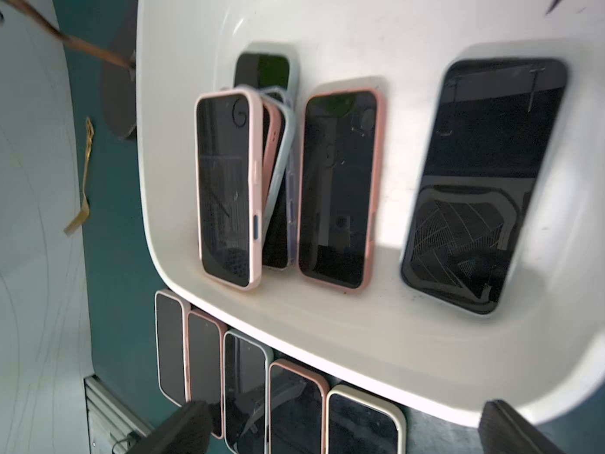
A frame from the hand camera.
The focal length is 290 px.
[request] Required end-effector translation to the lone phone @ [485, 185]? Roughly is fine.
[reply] 10 centimetres right, 4 centimetres up and 13 centimetres forward
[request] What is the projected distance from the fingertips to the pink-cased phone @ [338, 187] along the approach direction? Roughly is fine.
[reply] about 18 centimetres
